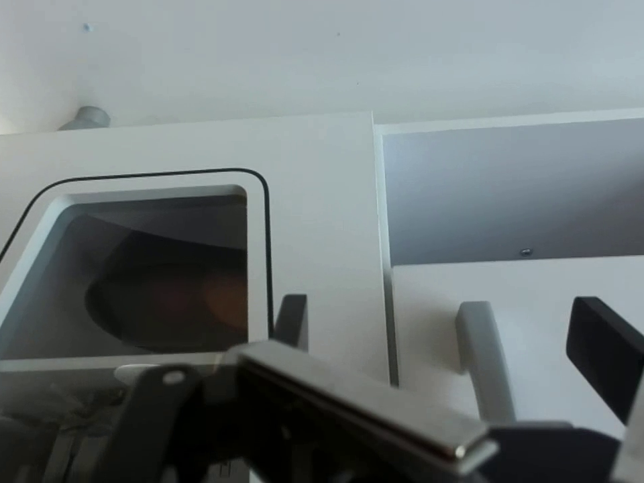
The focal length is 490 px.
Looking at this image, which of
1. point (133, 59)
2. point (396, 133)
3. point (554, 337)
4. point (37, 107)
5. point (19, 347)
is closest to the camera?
point (554, 337)

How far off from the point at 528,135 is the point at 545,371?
0.530 ft

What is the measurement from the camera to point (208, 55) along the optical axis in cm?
34.1

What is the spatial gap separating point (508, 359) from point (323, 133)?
0.162 m

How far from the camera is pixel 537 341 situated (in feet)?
0.678

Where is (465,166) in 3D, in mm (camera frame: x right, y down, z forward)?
(96, -50, 325)

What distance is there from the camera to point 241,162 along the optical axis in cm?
28.5

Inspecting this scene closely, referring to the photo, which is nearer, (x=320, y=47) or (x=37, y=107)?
(x=320, y=47)

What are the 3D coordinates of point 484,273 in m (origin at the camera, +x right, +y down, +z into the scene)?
(0.076, 0.015, 0.228)

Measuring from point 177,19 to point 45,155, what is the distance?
11.7 centimetres

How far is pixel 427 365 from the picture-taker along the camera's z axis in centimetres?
20.5

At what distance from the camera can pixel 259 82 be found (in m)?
0.357

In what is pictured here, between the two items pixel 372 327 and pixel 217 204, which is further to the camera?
pixel 217 204

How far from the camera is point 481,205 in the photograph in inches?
14.02

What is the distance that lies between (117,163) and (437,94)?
0.223 metres

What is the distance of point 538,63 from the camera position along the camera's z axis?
1.091 feet

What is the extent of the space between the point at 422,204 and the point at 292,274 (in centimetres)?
15.5

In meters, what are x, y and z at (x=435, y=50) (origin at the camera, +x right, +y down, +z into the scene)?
(0.076, -0.128, 0.328)

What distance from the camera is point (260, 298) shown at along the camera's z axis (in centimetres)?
23.2

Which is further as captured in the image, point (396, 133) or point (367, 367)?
point (396, 133)

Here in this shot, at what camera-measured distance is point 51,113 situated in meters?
0.390

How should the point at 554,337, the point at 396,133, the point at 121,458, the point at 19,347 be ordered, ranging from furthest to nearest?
the point at 396,133
the point at 19,347
the point at 554,337
the point at 121,458

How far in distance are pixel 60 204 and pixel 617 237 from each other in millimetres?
397
